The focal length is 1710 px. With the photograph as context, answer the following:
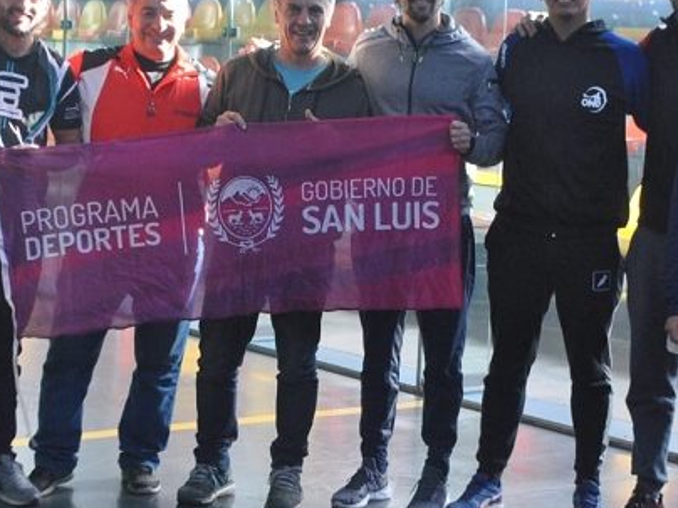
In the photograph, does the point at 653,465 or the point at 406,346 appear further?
the point at 406,346

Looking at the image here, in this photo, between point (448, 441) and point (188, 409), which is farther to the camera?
point (188, 409)

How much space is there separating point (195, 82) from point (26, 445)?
1545 mm

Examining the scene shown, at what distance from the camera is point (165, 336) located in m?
5.37

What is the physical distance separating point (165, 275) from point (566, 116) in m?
1.29

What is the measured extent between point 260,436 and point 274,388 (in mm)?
985

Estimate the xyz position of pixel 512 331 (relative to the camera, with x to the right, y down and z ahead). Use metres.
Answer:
(0.51, 0.23, 5.03)

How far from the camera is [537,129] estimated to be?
4859 mm

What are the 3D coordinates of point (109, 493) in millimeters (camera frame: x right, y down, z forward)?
(-711, 746, 5372)

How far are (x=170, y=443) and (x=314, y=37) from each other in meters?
1.79

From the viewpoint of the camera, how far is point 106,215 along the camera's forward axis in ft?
16.7

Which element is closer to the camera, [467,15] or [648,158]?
[648,158]

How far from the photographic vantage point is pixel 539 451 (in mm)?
6186

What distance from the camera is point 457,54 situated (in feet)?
16.5

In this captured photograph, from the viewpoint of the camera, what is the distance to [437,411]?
17.1 ft

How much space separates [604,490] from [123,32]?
18.2 ft

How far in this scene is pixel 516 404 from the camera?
5147 mm

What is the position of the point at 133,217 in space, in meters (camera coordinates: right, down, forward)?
(-0.61, -0.11, 5.12)

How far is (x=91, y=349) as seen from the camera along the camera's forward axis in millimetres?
5374

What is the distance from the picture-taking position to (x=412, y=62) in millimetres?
5091

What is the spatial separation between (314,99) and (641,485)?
150cm
